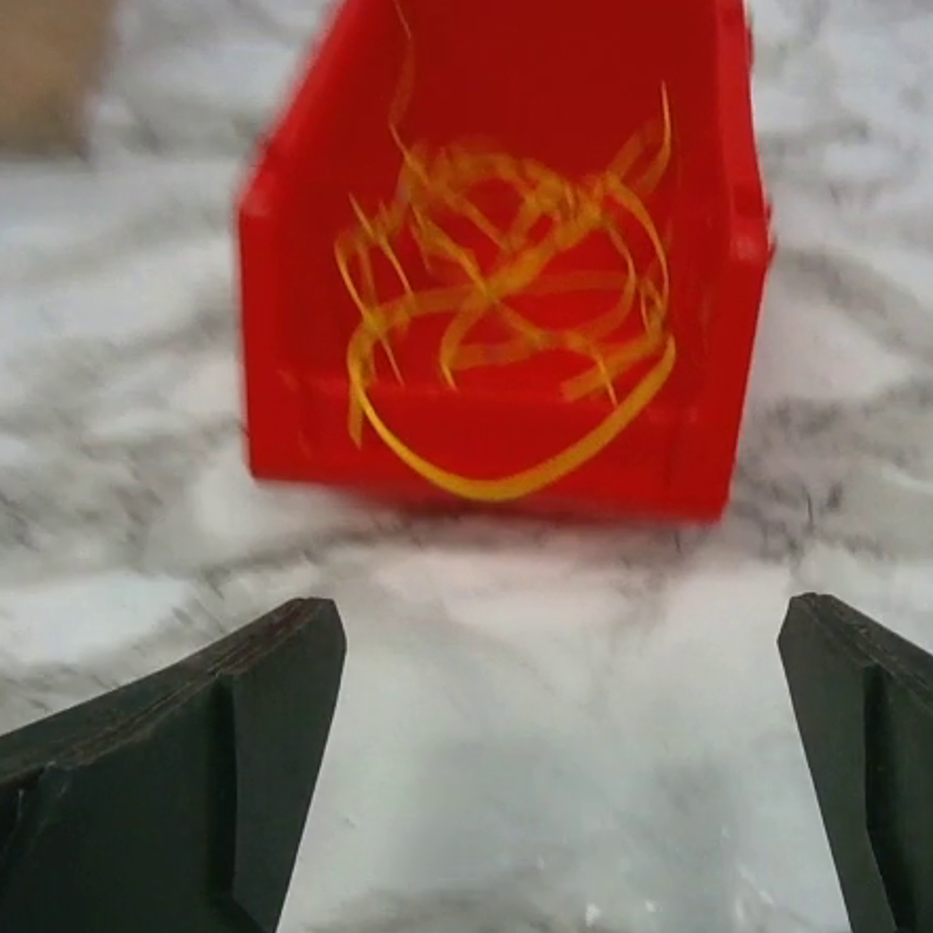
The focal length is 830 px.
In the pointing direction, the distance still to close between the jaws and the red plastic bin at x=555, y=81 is 8.2 inches.
